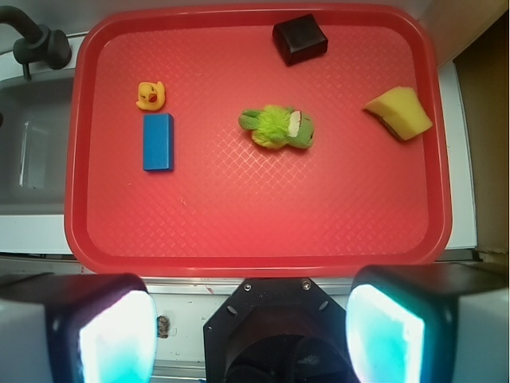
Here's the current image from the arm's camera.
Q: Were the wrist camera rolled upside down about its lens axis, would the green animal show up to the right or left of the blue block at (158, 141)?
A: left
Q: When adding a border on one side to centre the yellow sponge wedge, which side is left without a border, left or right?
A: left
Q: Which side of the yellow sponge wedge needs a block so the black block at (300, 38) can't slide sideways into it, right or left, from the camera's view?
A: left
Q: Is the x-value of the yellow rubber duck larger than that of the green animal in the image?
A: no
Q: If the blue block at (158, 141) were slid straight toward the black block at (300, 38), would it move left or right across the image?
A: right
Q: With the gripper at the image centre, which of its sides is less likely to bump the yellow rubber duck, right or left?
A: right
